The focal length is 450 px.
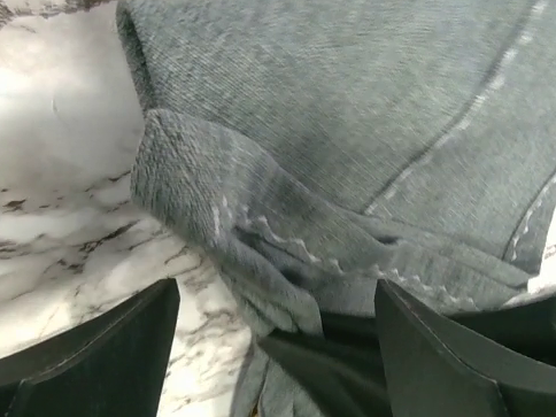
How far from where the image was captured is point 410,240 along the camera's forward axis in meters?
0.253

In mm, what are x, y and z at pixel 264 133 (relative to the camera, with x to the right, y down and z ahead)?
(-5, -28, 175)

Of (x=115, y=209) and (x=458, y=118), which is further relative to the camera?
(x=458, y=118)

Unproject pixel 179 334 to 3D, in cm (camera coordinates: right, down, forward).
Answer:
(-4.2, 5.4, 19.0)

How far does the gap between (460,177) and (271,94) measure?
0.464 ft

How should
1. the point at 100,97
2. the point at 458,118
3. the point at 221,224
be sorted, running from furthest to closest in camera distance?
the point at 458,118, the point at 221,224, the point at 100,97

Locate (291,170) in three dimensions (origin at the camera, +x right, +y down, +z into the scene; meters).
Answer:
(0.006, -0.016, 0.188)

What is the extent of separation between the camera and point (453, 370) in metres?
0.080

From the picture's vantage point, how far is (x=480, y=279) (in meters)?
0.316

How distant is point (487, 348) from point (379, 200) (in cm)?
14.4

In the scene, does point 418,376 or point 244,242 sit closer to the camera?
point 418,376

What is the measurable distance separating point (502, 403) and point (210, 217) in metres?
0.112

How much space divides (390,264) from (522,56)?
0.135 m

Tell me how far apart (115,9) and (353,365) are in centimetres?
14.4

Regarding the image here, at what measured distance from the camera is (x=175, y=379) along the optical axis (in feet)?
0.651

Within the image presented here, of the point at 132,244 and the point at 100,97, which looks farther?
the point at 132,244

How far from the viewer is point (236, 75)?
0.520ft

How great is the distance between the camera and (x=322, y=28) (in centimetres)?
17.0

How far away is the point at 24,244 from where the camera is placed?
5.57 inches

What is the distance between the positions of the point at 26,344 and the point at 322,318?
0.112 m

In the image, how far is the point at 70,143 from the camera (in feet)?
0.453

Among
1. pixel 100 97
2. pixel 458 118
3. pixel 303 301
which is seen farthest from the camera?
pixel 458 118

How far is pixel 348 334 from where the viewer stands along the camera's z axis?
18.4 centimetres
